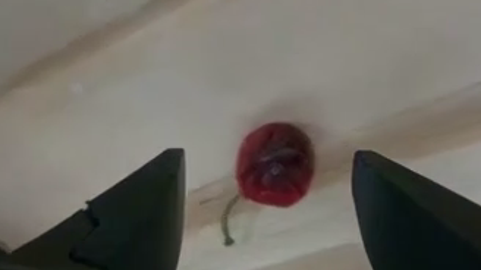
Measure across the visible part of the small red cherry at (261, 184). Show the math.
Real span ≈ 1.8 cm
Edges: (235, 178), (305, 196)
Apparent span = sqrt((305 - 235)^2 + (196 - 178)^2) = 72 px
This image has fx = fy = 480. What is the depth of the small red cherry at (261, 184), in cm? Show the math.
Distance from the camera = focal length * real span / apparent span = 480 * 1.8 / 72 = 12.0 cm
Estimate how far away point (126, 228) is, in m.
0.068
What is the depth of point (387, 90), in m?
0.117
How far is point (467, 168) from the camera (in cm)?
13.1
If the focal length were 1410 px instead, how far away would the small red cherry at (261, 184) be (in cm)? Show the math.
Distance from the camera = focal length * real span / apparent span = 1410 * 1.8 / 72 = 35.2 cm
